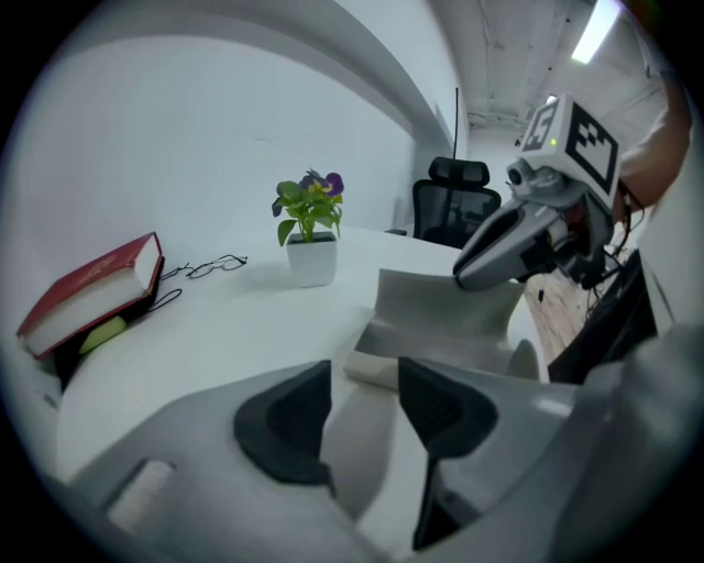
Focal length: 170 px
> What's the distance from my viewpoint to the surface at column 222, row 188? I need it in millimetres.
It's roughly 291 millimeters from the lens.
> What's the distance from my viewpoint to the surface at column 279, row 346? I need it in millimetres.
It's roughly 146 millimeters from the lens.
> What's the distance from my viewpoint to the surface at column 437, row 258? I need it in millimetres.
It's roughly 350 millimeters from the lens.
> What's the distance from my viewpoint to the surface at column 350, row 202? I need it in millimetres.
It's roughly 657 millimeters from the lens.
